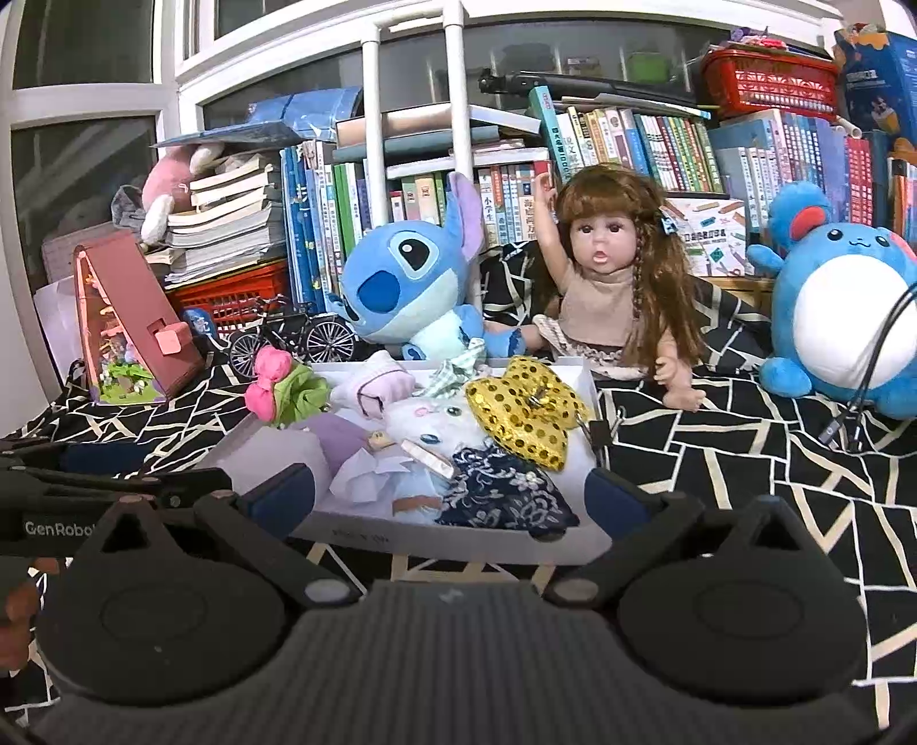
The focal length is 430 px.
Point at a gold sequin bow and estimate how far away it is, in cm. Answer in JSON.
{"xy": [526, 410], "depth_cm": 28.6}
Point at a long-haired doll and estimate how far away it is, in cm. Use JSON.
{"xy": [612, 259], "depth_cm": 37.6}
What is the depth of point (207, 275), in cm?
52.8
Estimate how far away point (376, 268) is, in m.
0.41
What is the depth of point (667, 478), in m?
0.28
